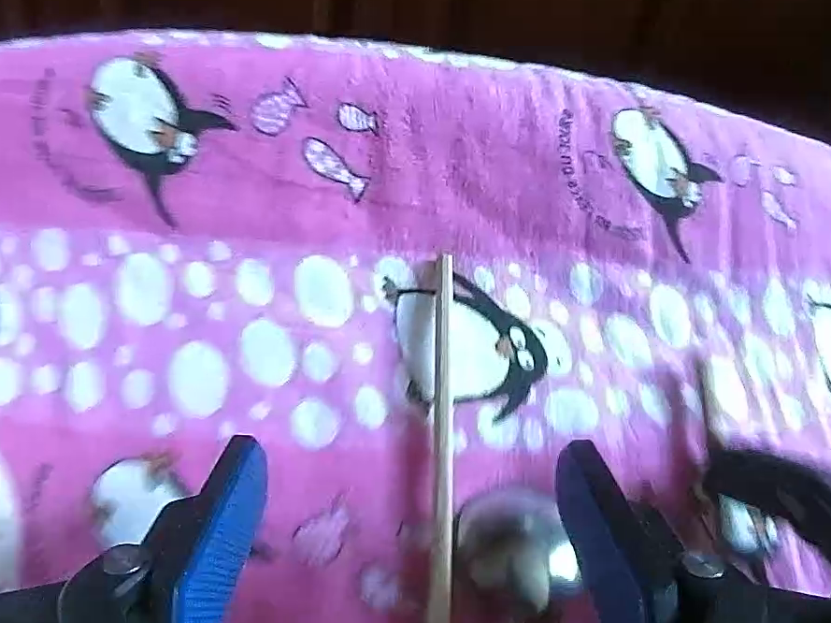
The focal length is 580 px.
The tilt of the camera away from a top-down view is 34 deg.
